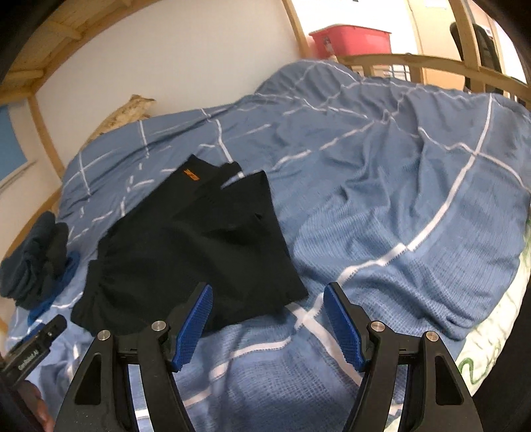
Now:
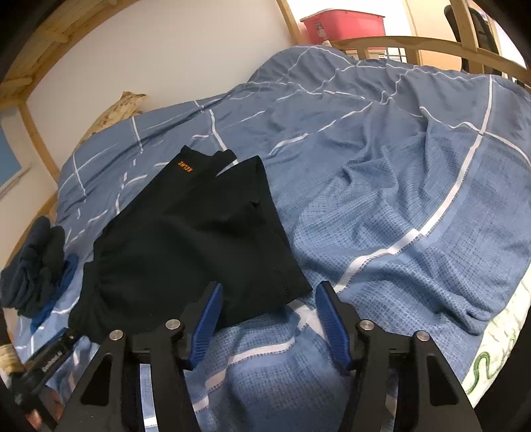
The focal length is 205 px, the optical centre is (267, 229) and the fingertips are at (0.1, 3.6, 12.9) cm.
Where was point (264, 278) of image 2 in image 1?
[265, 282]
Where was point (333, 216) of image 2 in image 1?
[329, 230]
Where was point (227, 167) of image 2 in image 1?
[233, 179]
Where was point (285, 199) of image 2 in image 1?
[286, 212]
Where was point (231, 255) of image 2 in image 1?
[236, 261]
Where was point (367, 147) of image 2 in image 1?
[365, 166]
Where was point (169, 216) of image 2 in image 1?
[175, 222]
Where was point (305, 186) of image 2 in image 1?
[305, 201]
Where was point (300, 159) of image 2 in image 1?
[303, 175]
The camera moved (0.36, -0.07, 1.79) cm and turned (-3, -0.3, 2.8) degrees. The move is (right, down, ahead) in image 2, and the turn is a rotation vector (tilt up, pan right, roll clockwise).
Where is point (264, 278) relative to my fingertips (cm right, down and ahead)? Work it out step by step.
Match in image 1: (265, 282)
Lens distortion: small
Corrected for the turn = (265, 282) rotated by (3, 0.3, -2.8) degrees = (268, 271)
Shift in y = 271 - 278 = -7 px, too small to triangulate
Depth by eye ~ 13.6 cm
Right of the camera = (x - centre x) * depth / focal length = (264 - 267) * 13.6 / 205 = -0.2 cm
Down from the camera = (y - centre y) * depth / focal length = (278 - 229) * 13.6 / 205 = 3.3 cm
From the fingertips = (right, down, depth) - fingertips = (-0.2, 3.3, 13.6) - (0.1, 3.6, 12.9) = (-0.3, -0.3, 0.7) cm
Between the fingers? maybe
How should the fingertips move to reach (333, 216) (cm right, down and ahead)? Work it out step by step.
Match in image 1: (329, 230)
Lens distortion: small
Corrected for the turn = (329, 230) rotated by (3, 0.3, -2.8) degrees = (330, 216)
Shift in x = 330 - 333 = -3 px, too small to triangulate
Depth by eye ~ 14.3 cm
Right of the camera ~ 4.8 cm
Down from the camera ~ -0.9 cm
From the fingertips = (right, down, depth) - fingertips = (4.8, -0.9, 14.3) - (0.1, 3.6, 12.9) = (4.7, -4.5, 1.4) cm
Between the fingers? no
